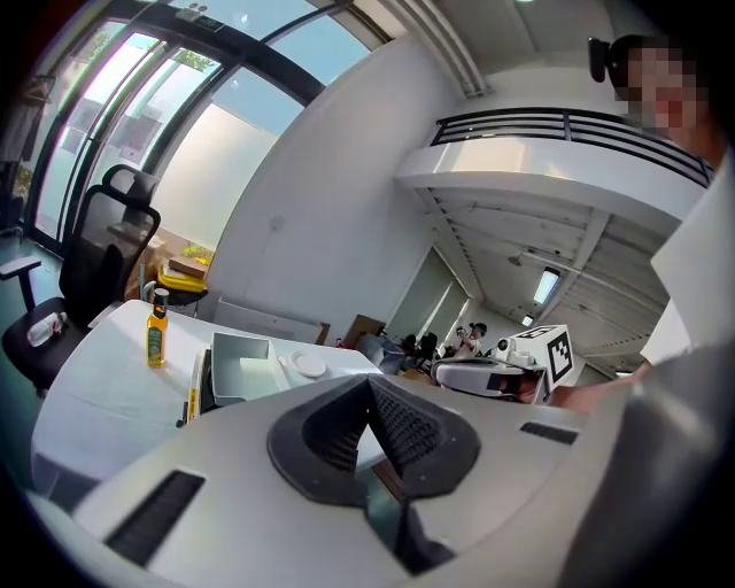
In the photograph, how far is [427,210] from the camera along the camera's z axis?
7.199 feet

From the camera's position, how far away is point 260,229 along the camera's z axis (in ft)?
4.094

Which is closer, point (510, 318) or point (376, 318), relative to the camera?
point (376, 318)

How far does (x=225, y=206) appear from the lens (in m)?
1.252

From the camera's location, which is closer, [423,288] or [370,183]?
[370,183]

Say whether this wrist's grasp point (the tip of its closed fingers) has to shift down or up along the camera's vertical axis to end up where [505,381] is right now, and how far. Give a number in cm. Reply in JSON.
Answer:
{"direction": "down", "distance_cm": 4.0}

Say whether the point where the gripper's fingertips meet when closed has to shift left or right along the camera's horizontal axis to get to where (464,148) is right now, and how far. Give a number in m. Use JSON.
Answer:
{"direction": "right", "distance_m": 0.880}

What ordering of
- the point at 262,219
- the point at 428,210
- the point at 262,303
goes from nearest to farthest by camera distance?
the point at 262,219
the point at 262,303
the point at 428,210

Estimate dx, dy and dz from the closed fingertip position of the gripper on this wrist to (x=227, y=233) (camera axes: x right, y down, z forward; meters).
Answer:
(-1.101, -0.515, 0.996)

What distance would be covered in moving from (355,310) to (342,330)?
0.296 meters

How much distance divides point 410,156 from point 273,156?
150.5 cm

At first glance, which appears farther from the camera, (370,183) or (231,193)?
(370,183)

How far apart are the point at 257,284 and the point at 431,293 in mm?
3150

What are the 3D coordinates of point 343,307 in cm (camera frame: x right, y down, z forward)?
(-28.0, 17.5, 203.4)

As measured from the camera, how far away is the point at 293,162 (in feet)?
3.921

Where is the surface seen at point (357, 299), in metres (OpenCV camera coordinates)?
(-0.121, 0.082, 2.115)

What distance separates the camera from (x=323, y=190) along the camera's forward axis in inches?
56.40

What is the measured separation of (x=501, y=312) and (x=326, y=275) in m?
4.746

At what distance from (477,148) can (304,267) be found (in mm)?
1923

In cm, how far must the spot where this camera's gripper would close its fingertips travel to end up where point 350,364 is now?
79.4

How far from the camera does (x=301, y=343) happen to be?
783 millimetres

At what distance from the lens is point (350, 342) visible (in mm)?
2284

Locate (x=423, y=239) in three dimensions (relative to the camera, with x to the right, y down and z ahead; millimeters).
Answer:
(826, -790, 2452)

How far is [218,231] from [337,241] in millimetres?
1178

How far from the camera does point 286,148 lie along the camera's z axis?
3.654ft

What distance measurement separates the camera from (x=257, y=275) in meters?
1.361

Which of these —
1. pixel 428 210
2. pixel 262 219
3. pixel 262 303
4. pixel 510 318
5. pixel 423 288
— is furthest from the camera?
pixel 510 318
